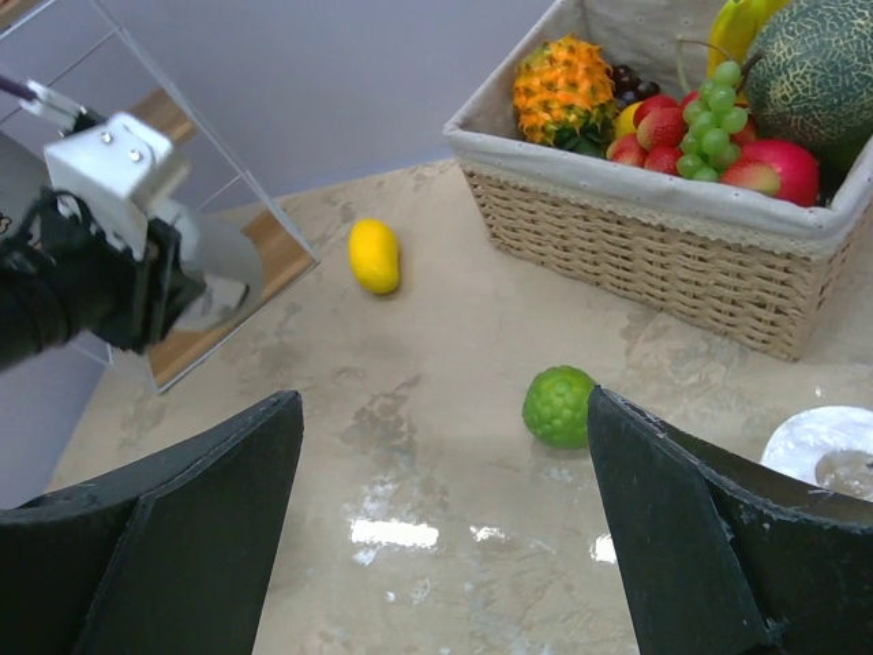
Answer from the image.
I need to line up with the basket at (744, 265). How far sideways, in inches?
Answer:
I'd say 9 in right.
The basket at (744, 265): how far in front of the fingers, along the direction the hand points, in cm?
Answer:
22 cm or so.
